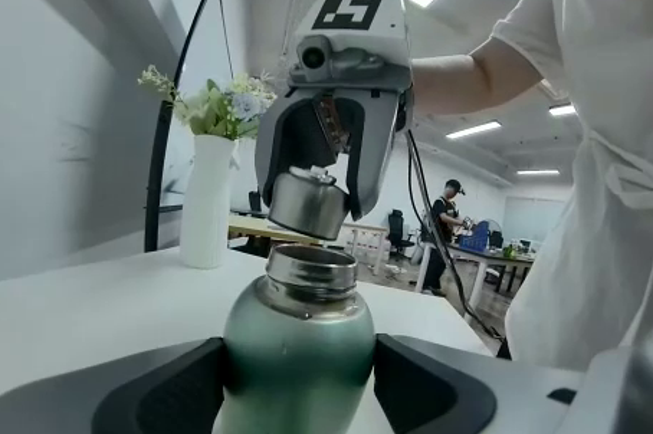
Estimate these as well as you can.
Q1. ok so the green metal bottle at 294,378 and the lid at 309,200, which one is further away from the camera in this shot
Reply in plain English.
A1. Of the green metal bottle at 294,378 and the lid at 309,200, the one with the larger depth is the lid.

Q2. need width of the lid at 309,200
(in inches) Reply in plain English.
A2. The lid at 309,200 has a width of 1.7in.

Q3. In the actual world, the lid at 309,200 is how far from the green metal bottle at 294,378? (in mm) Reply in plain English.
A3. Measured point to point, the lid at 309,200 and the green metal bottle at 294,378 are 89mm apart.

